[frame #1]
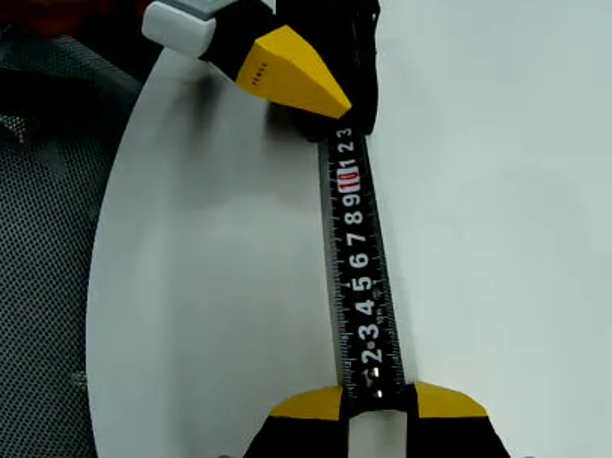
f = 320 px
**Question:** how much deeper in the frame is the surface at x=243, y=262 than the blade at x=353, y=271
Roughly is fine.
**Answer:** The surface at x=243, y=262 is farther by 40 millimeters.

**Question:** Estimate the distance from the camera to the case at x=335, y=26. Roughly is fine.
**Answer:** 129 millimeters from the camera.

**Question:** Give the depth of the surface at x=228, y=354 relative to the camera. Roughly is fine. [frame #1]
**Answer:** That's 144 millimeters.

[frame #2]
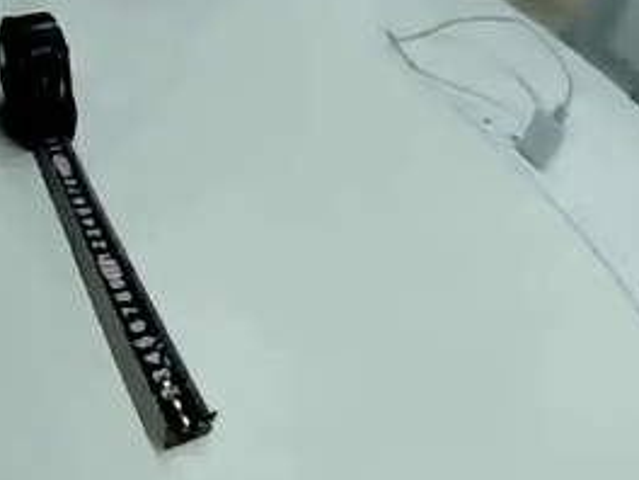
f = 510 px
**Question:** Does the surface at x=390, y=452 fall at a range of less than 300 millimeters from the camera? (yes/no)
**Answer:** Yes.

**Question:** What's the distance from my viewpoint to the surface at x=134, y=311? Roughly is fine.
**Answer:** Approximately 240 millimeters.

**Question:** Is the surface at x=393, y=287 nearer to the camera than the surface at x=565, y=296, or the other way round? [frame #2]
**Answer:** The surface at x=393, y=287 is in front.

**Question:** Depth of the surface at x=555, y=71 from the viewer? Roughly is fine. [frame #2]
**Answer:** That's 760 millimeters.

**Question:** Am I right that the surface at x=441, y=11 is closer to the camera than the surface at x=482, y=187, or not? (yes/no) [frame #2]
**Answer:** No.

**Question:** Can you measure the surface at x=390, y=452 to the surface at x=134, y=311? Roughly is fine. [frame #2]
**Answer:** Estimated: 149 millimeters.

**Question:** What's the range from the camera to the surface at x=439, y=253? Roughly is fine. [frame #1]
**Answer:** Roughly 135 millimeters from the viewpoint.

